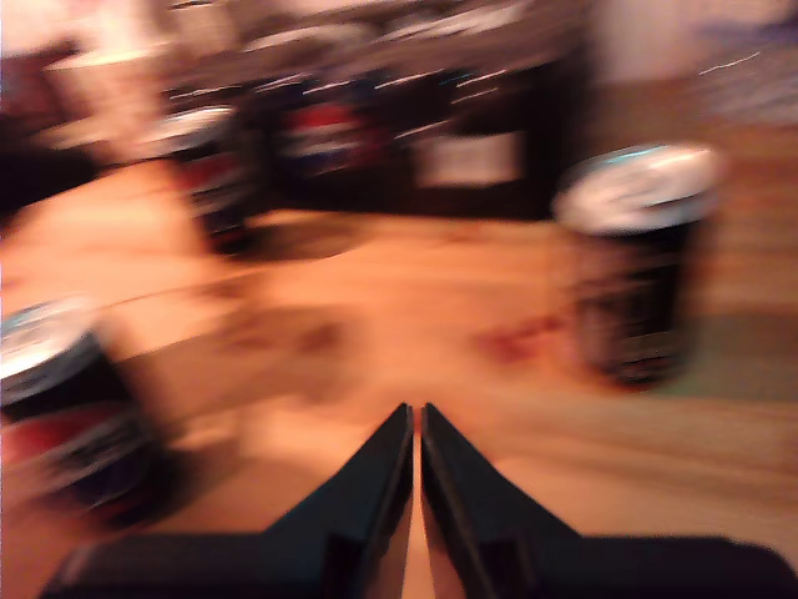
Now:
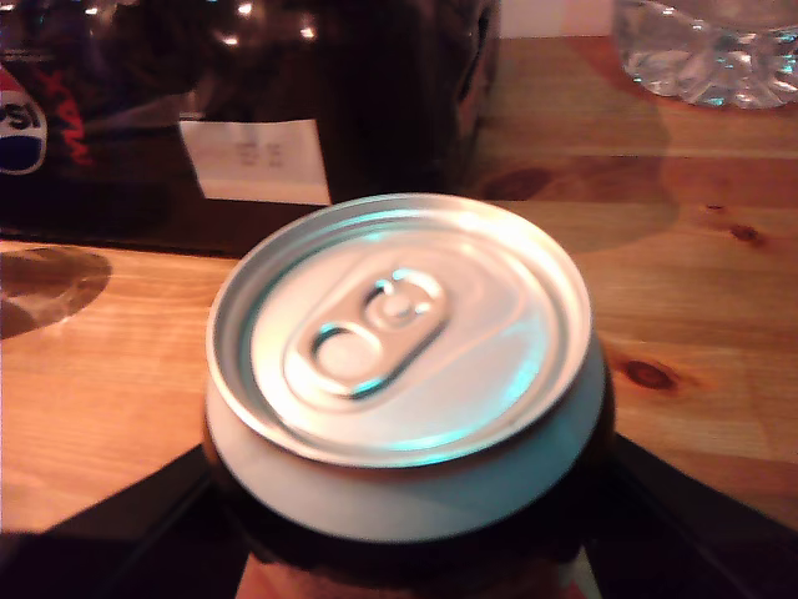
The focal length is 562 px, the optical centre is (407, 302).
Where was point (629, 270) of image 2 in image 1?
hidden
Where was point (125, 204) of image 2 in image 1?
[382, 187]
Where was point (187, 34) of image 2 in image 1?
[439, 94]
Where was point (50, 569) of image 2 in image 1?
on the gripper
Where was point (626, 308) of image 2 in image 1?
hidden
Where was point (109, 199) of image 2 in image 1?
[374, 184]
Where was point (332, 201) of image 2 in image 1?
[506, 180]
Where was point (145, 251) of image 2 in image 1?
[386, 216]
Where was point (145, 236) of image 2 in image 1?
[389, 206]
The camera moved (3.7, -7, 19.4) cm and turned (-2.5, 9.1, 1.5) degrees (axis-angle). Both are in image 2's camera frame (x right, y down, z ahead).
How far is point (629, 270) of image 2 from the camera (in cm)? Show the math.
Match in image 1: hidden, so can't triangulate
Depth by eye: about 24.7 cm
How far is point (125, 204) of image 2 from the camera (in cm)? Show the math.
Match in image 1: (382, 187)
Lens distortion: small
Without the rotation = (382, 187) rotated by (2.5, -9.1, -1.5) degrees = (287, 160)
Parallax in x = 287 - 125 = 162 px
Pixels from centre = 287 - 407 = -120 px
Depth = (focal length * move right - pixels from centre * move ahead) / parallax = (562 * 3.7 - (-120) * 19.4) / 162 = (2079.4 - (-2328)) / 162 = 4407.4 / 162 = 27.2 cm
